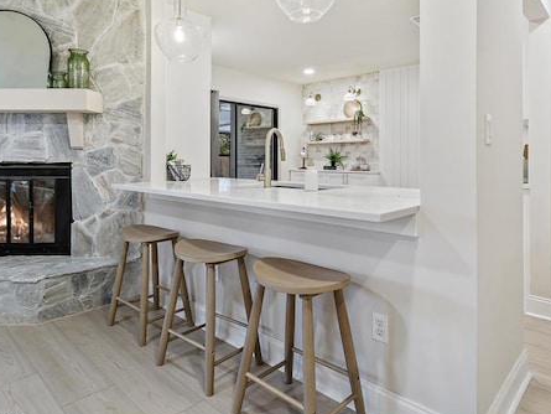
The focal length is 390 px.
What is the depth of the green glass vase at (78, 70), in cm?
295.1
